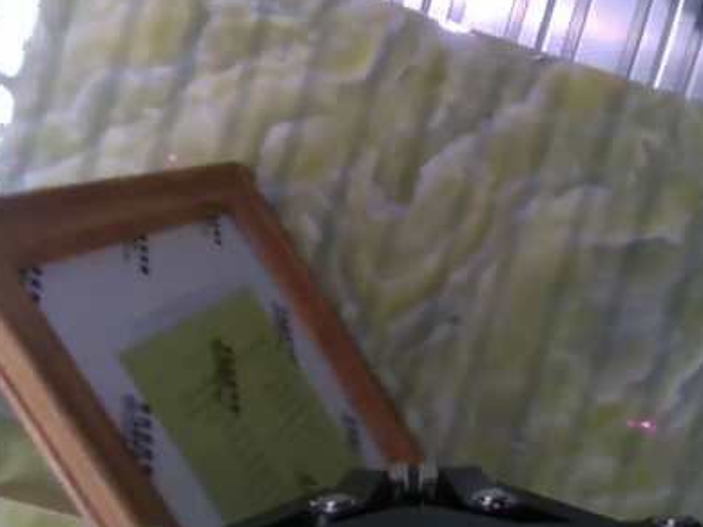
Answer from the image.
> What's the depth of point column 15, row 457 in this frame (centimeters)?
That's 58.1cm.
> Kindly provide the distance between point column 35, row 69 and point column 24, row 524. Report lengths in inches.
The distance is about 12.1in.
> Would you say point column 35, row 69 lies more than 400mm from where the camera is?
Yes.
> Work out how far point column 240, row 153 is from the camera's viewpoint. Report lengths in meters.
Roughly 0.569m.
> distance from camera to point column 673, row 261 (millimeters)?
Depth: 556mm.
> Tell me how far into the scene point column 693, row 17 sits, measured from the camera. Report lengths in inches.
Roughly 21.9in.
